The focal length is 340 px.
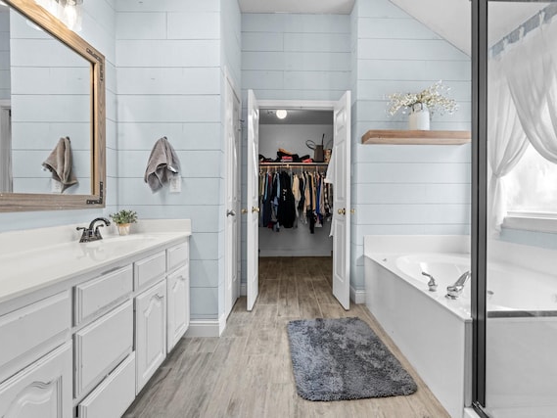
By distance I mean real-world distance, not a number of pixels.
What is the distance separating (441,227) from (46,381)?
3.25m

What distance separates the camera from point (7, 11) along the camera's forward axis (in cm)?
156

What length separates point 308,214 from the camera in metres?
5.58

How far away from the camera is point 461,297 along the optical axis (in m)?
1.76

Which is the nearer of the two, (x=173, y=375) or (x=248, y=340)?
(x=173, y=375)

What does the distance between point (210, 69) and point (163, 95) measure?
40 cm

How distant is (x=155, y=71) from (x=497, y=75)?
7.20 feet

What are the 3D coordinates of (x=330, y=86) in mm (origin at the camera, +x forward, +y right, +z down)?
(3566, 557, -1307)

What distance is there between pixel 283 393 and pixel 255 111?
256 cm

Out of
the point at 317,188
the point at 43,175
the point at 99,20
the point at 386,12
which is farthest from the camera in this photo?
the point at 317,188

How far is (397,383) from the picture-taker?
182cm

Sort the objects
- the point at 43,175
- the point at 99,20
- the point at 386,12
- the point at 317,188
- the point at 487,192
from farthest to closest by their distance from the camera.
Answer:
the point at 317,188 → the point at 386,12 → the point at 99,20 → the point at 43,175 → the point at 487,192

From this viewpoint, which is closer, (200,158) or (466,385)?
(466,385)

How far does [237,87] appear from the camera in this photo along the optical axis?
3323mm

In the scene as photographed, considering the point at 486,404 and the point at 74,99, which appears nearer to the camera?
the point at 486,404

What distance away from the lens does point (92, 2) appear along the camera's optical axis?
7.21 ft

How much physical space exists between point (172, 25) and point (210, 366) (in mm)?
2371

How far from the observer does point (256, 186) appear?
3.45 metres

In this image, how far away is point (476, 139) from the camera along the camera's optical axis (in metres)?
1.48

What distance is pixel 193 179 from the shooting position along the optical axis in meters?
2.51

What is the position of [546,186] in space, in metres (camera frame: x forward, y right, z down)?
(1.07, 0.88, -0.07)

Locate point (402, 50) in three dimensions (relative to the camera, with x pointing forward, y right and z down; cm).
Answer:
(327, 123, -156)

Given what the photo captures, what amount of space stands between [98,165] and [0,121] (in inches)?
27.3
